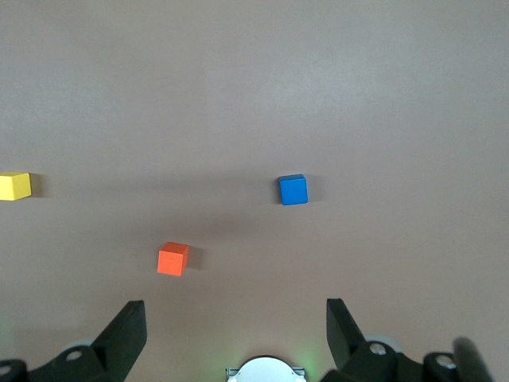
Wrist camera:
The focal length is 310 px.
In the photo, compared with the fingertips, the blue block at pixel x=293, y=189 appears higher.
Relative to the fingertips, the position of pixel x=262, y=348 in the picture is lower.
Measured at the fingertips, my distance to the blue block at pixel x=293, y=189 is 43.3 centimeters.
